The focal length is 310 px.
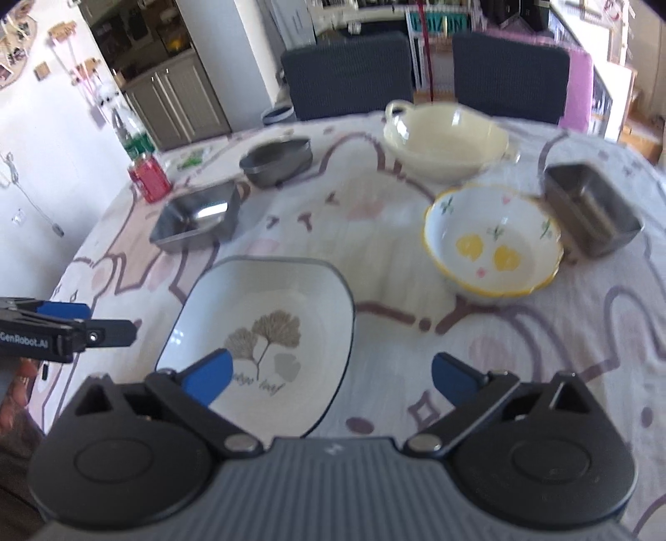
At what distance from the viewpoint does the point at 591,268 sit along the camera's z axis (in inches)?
10.38

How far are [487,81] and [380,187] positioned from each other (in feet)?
2.357

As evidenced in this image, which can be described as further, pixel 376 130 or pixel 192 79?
pixel 192 79

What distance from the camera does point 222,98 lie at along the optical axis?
1.955 meters

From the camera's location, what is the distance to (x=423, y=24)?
1.276 metres

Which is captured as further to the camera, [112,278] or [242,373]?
[112,278]

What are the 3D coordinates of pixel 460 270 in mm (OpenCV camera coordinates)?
(131, -13, 301)

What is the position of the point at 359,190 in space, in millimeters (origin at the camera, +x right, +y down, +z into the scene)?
(36, -126, 412)

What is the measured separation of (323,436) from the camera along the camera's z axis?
0.240 meters

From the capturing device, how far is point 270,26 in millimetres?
1692

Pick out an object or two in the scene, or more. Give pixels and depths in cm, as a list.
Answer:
- steel box (591,208): 30.7 cm
- flowery bowl (495,246): 30.4 cm

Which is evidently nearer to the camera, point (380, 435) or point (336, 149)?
point (380, 435)

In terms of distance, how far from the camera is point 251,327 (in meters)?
0.317

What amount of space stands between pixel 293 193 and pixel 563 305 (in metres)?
0.381

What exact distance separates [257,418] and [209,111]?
2555mm

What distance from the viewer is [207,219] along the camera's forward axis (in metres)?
0.452

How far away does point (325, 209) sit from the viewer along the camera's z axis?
0.404 meters

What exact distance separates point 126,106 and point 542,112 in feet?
3.801
